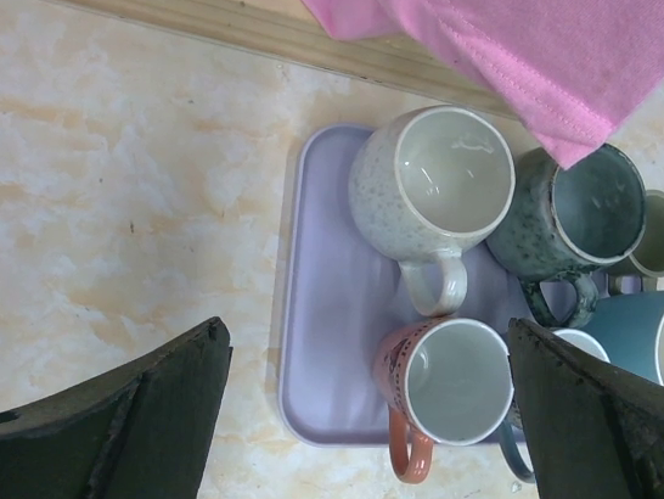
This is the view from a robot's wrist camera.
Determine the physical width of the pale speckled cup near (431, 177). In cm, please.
9.4 centimetres
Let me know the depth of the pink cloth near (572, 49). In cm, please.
14.1 centimetres
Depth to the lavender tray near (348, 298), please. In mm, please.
334 millimetres
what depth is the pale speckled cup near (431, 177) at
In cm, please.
33.7 centimetres
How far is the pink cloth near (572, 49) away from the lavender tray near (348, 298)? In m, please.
0.224 metres
